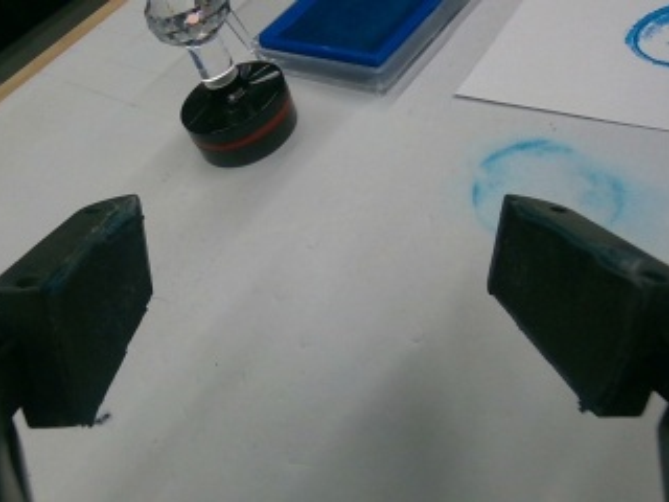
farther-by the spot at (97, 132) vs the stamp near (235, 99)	7 centimetres
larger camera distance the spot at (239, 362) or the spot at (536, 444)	the spot at (239, 362)
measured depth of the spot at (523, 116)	18 centimetres
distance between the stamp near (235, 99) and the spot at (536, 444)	17 centimetres
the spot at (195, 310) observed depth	17 centimetres
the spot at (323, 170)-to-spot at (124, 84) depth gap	10 centimetres
